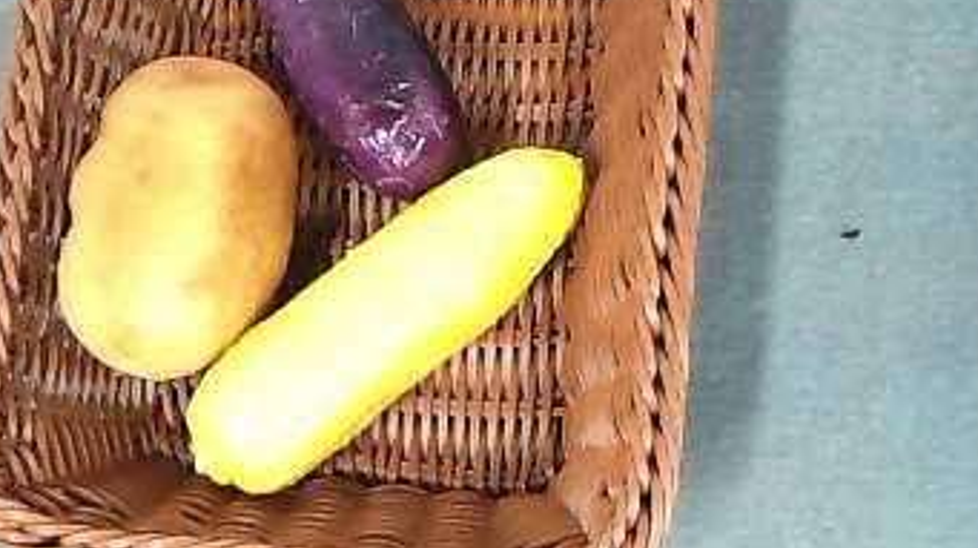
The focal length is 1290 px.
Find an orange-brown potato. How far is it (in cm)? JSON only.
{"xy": [187, 179], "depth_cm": 33.9}
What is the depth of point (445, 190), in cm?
35.4
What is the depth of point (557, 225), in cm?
35.7
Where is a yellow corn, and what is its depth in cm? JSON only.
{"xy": [448, 265], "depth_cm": 34.7}
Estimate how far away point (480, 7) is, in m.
0.397
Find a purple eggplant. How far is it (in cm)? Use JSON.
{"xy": [365, 73], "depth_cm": 35.4}
